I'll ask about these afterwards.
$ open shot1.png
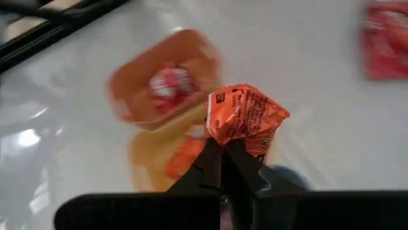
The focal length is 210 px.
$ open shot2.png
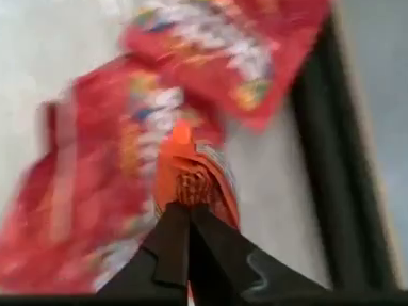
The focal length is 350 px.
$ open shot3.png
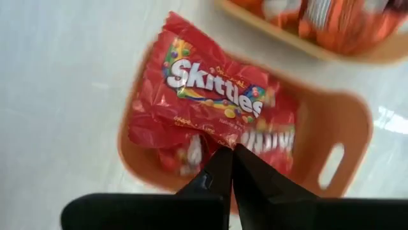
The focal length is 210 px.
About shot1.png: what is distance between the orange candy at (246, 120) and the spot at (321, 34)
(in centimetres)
Approx. 30.3 centimeters
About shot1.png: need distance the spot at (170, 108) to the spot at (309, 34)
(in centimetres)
Approx. 24.6 centimeters
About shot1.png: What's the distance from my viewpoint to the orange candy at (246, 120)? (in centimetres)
Approx. 9.9 centimeters
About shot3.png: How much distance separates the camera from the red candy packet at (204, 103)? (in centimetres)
Approx. 10.8 centimeters
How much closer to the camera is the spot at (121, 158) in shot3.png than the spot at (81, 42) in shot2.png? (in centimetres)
2.8 centimeters
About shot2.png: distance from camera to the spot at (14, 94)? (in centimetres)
Approx. 14.5 centimeters
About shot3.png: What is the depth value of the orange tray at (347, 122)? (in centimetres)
Approx. 14.5 centimeters
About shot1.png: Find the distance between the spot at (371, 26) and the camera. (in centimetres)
Approx. 28.5 centimeters
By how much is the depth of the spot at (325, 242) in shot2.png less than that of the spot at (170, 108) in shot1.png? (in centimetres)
12.7 centimeters
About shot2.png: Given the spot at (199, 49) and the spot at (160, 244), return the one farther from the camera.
The spot at (199, 49)
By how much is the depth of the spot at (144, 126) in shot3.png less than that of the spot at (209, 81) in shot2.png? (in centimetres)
2.9 centimeters
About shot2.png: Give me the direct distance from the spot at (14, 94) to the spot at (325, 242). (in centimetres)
Approx. 15.4 centimeters
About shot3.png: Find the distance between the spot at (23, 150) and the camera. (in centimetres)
Approx. 19.3 centimeters
